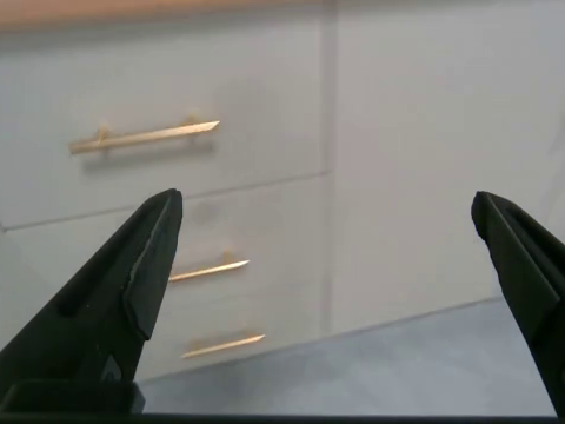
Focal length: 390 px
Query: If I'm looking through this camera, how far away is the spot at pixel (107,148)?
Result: 42.9 centimetres
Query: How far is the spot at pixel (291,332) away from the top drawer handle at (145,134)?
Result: 51.3 centimetres
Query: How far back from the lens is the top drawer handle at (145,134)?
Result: 42.3 centimetres
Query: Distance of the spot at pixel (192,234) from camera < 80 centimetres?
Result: yes
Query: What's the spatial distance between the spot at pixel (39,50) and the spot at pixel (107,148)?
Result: 11.1 centimetres
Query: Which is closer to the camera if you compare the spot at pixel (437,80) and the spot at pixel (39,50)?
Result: the spot at pixel (39,50)
